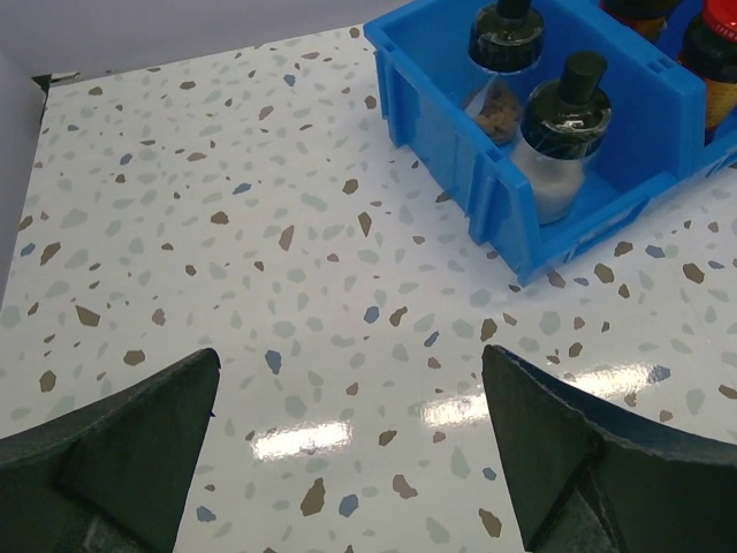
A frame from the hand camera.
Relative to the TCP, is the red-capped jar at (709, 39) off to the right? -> yes
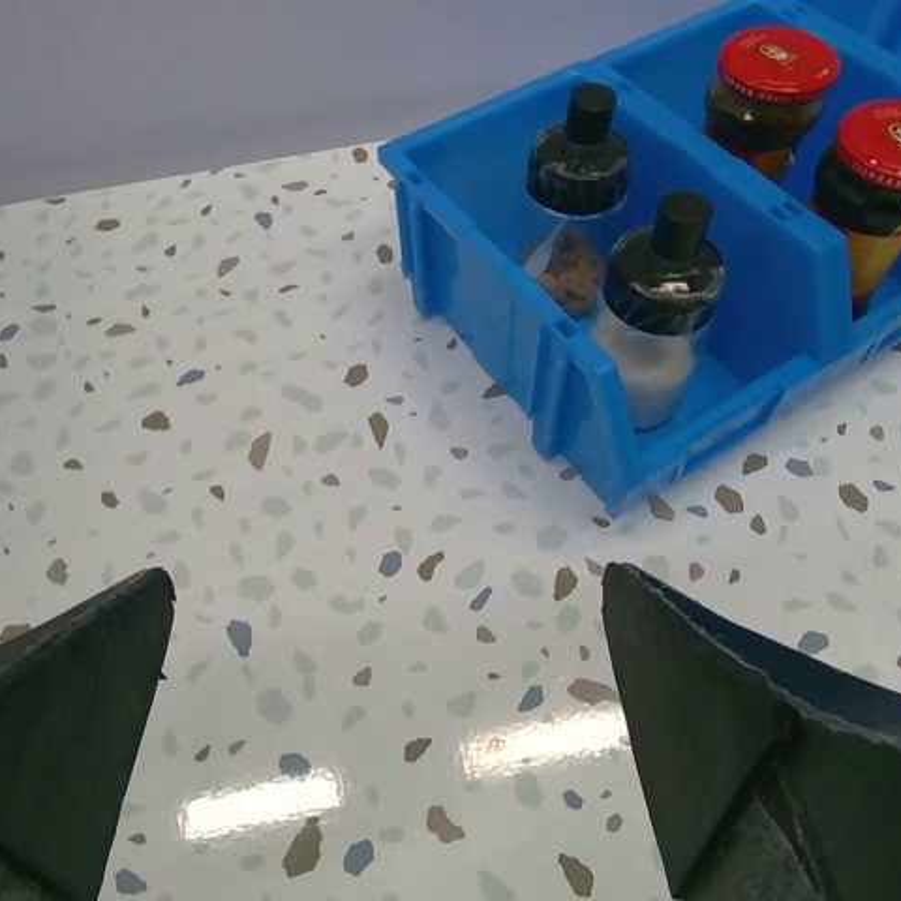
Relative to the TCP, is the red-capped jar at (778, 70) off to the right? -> yes
